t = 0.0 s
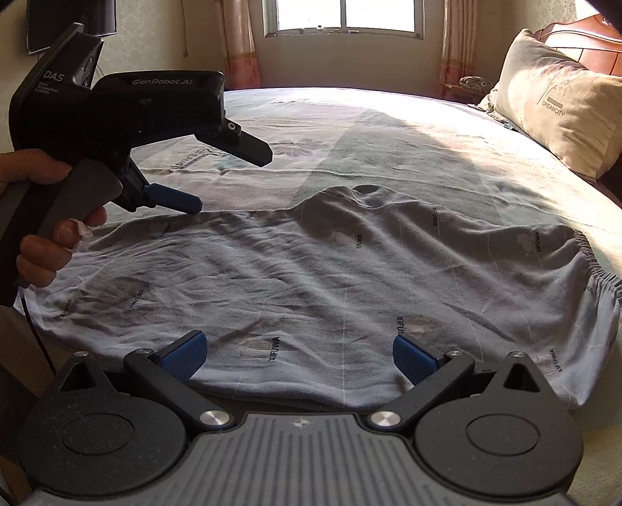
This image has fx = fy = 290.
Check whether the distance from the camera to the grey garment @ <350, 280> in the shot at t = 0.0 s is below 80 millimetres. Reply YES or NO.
NO.
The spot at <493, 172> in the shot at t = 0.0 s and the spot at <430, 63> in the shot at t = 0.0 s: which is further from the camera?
spot at <430, 63> in the shot at t = 0.0 s
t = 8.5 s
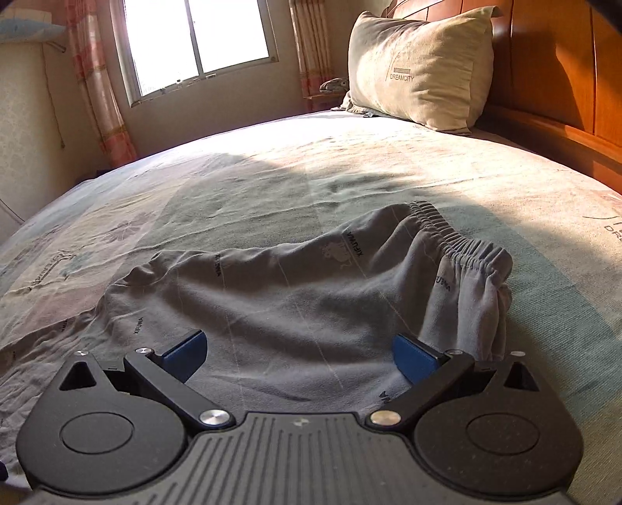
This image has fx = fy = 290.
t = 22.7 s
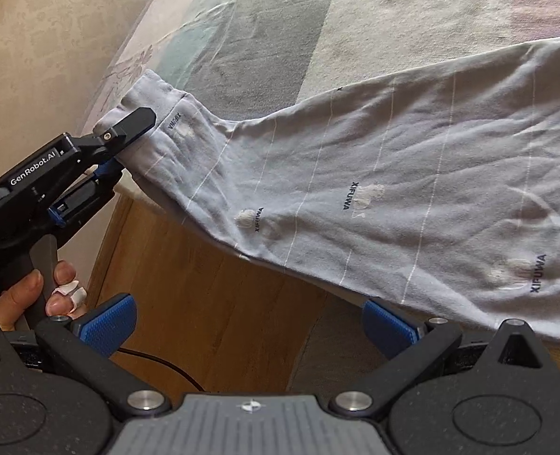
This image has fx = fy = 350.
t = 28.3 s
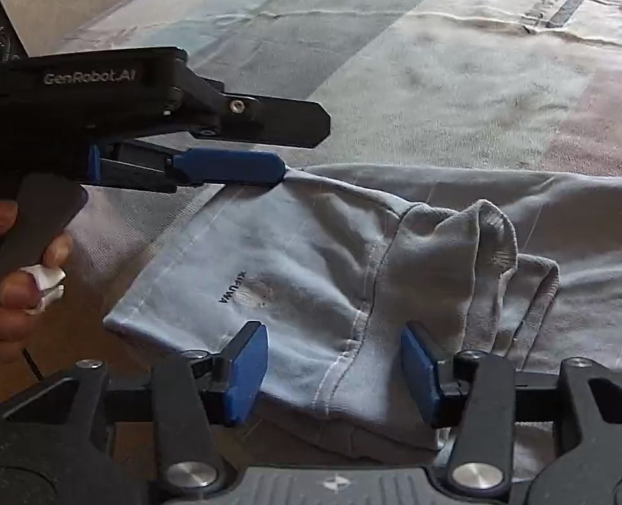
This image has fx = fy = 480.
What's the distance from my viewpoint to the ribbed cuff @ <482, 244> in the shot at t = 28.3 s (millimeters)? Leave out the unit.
145
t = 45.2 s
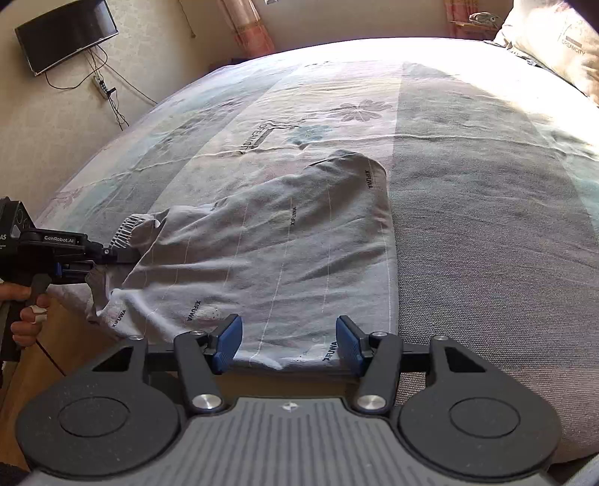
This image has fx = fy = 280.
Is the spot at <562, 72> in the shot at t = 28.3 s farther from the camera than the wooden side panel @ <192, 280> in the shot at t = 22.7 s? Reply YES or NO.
NO.
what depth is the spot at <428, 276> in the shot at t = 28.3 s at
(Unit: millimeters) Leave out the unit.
150
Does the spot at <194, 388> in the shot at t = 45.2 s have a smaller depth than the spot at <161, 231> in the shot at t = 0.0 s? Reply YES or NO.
YES.
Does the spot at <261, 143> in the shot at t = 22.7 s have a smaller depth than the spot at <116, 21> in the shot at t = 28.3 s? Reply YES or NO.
YES.
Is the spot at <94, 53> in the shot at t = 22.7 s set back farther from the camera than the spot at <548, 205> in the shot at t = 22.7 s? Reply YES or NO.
YES.
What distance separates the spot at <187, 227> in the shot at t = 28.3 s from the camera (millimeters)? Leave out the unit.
253
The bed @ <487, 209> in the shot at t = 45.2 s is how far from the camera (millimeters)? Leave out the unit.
210
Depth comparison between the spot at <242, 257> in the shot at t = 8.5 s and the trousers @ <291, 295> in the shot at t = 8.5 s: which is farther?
spot at <242, 257> in the shot at t = 8.5 s
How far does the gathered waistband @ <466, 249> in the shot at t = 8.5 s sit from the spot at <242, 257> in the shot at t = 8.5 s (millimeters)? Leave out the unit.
167
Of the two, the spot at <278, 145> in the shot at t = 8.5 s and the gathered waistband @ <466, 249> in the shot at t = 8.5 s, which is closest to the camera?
gathered waistband @ <466, 249> in the shot at t = 8.5 s
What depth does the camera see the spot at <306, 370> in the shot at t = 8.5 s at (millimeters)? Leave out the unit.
150
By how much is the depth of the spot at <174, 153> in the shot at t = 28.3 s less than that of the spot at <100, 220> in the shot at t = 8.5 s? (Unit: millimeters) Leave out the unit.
256
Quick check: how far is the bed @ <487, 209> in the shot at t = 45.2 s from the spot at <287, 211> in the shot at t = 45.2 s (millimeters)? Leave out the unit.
193
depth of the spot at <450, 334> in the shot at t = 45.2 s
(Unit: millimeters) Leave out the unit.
155
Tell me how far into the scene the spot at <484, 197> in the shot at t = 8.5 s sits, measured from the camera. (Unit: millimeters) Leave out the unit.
275
